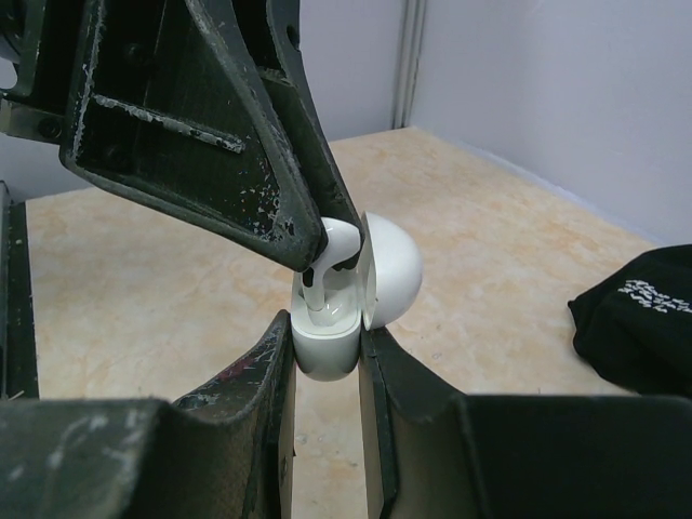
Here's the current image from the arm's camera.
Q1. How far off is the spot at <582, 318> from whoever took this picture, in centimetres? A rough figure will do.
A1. 41

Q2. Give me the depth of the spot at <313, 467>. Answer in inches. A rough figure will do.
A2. 12

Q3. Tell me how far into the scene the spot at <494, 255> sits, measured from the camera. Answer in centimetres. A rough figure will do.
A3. 52

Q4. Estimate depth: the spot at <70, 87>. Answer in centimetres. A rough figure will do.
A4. 12

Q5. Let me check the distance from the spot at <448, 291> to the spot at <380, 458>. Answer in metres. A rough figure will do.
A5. 0.40

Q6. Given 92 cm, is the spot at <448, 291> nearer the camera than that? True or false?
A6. true

